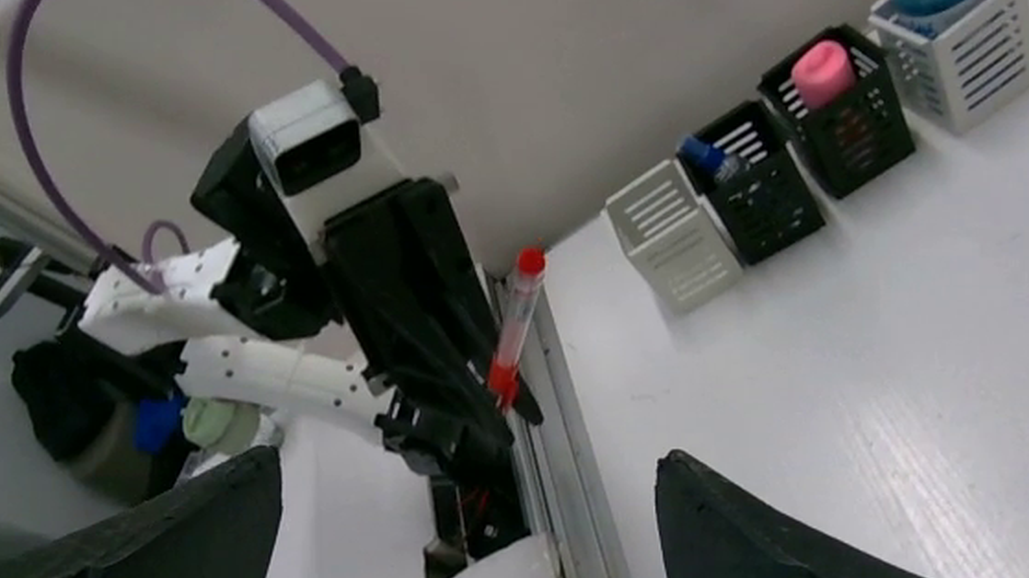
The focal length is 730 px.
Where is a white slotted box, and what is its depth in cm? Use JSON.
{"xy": [669, 236], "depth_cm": 62.2}
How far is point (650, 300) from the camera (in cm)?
73.3
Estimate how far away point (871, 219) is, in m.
0.621
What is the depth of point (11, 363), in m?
2.628
